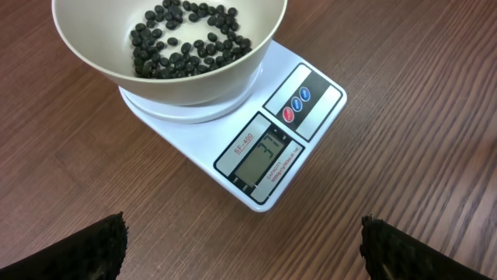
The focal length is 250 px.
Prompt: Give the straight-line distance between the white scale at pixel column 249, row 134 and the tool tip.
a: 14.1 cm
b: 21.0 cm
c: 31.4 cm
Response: a

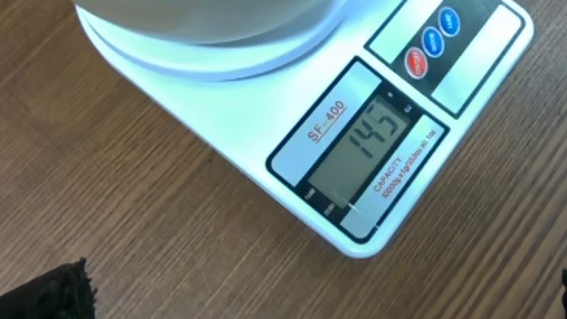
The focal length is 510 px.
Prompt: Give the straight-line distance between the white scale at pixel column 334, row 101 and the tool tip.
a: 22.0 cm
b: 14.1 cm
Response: b

